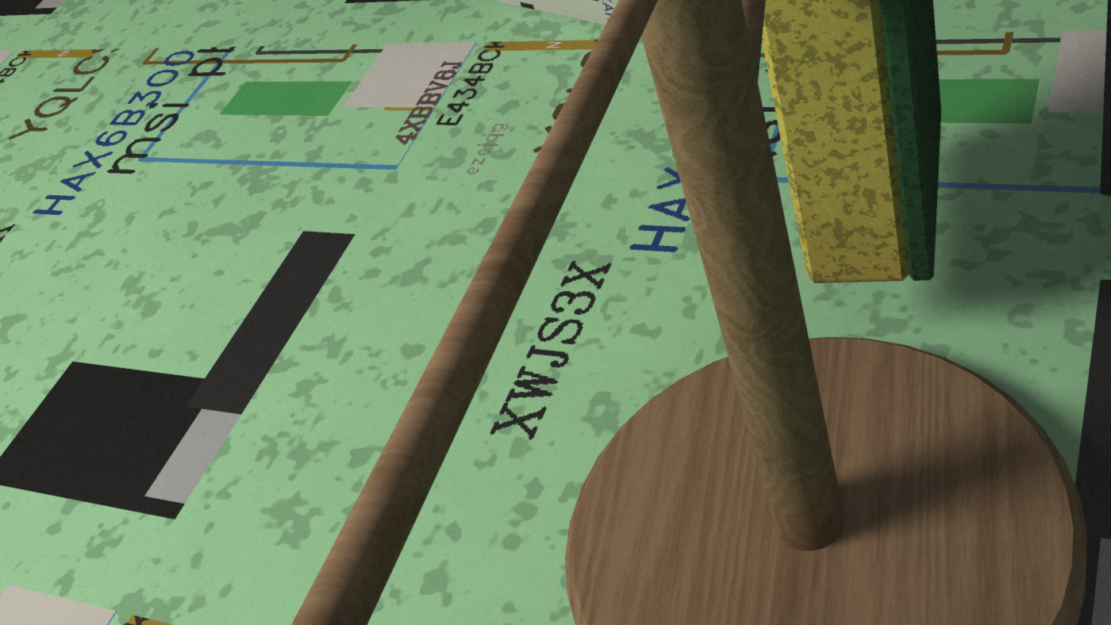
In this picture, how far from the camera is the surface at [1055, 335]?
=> 34.5 cm
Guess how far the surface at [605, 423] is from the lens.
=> 36.8 cm
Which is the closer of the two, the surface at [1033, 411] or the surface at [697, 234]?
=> the surface at [697, 234]
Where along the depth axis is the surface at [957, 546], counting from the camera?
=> 29.3 cm
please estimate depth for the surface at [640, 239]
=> 41.9 cm
